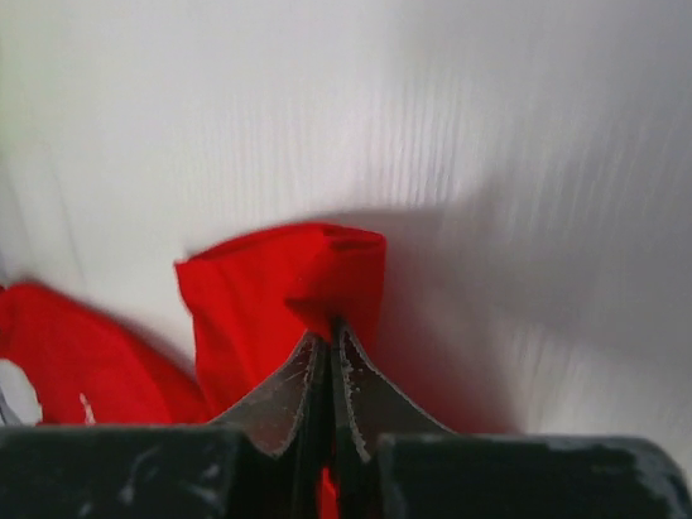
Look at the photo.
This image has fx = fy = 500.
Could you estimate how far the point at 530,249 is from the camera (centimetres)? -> Maybe 12.7 cm.
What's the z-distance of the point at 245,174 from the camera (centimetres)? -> Estimated at 19.0 cm.
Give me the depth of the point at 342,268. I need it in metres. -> About 0.147 m.
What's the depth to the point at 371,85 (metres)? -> Depth: 0.141 m.
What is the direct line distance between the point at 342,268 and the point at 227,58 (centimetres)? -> Around 8.9 cm, point to point.
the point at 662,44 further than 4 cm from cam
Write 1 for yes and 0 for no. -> 1
